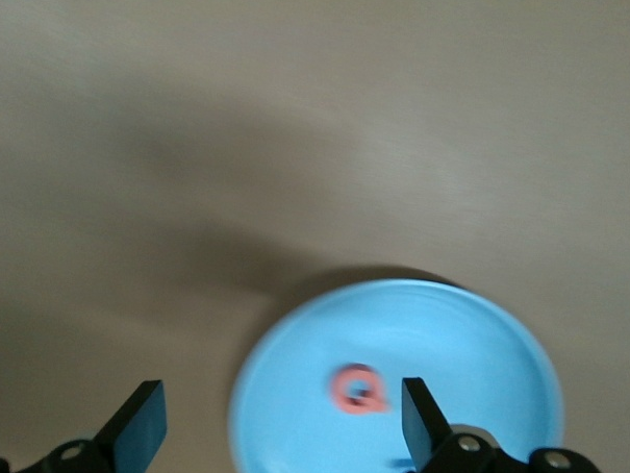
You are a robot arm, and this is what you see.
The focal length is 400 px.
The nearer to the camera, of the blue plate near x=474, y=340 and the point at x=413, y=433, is the point at x=413, y=433.
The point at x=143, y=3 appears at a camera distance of 22.0 centimetres.
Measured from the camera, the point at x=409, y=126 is 23.3 centimetres away.
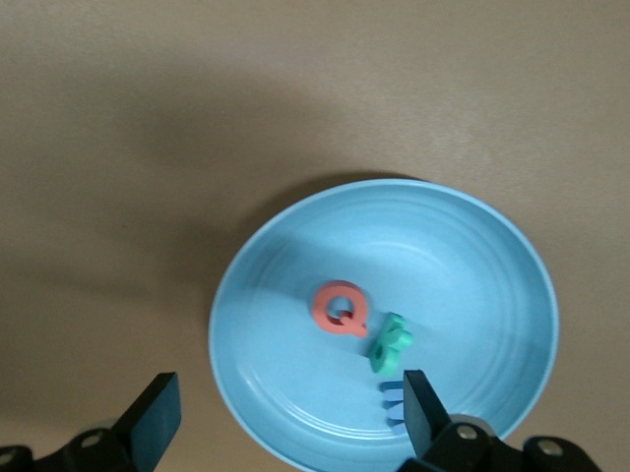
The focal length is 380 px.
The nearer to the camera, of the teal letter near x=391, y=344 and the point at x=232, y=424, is the teal letter near x=391, y=344.
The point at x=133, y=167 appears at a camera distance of 21.3 centimetres.
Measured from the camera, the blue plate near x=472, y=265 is 22.0 centimetres away.
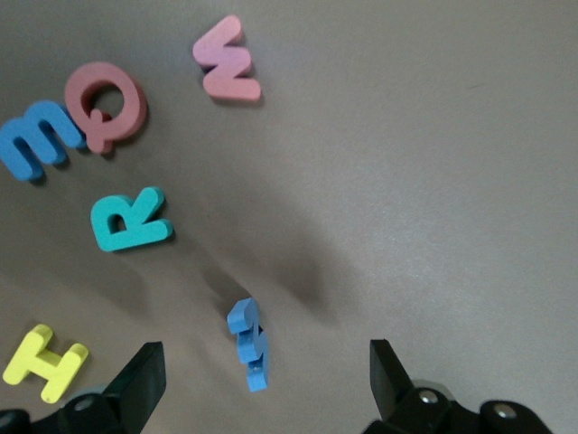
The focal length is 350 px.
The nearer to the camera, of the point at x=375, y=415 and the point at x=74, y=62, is the point at x=74, y=62.
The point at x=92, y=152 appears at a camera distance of 16.6 centimetres.
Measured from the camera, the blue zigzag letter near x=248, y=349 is 15.4 centimetres away.
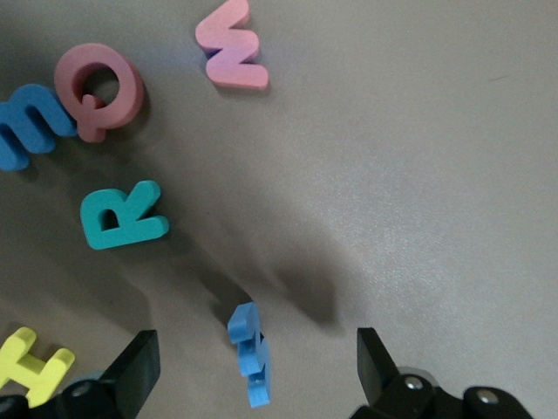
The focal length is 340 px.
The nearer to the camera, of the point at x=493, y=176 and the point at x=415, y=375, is the point at x=415, y=375.
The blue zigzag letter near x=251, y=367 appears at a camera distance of 13.5 centimetres.
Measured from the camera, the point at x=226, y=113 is 14.8 centimetres away.
